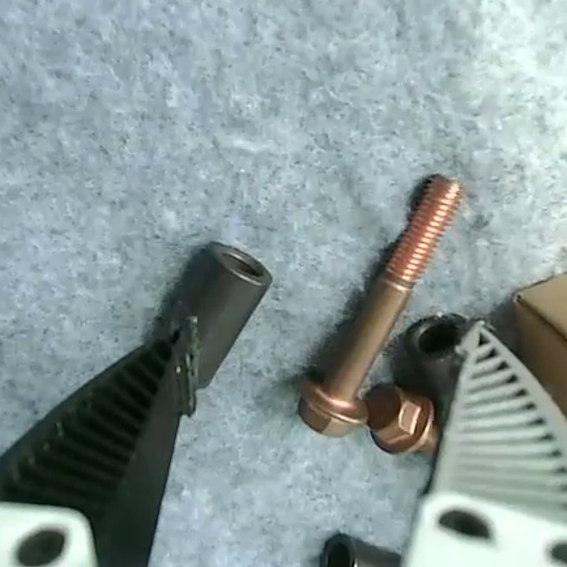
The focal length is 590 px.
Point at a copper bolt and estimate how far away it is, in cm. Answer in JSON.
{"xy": [333, 409], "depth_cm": 16.2}
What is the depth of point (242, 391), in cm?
16.8
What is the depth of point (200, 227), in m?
0.147
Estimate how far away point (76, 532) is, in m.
0.073
